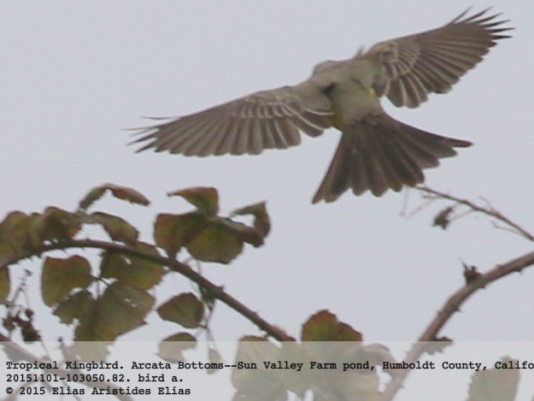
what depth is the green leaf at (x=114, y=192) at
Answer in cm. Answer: Its depth is about 165.1 cm.
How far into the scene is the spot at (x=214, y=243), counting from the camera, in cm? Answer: Depth: 167.5 cm.
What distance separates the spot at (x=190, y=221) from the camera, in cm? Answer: The camera is 167.8 cm from the spot at (x=190, y=221).
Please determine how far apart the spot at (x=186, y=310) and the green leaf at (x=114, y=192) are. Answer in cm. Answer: Around 12.6 cm.
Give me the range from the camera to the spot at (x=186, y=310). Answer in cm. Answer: The spot at (x=186, y=310) sits about 166.5 cm away.
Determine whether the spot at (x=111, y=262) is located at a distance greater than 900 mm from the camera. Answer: yes
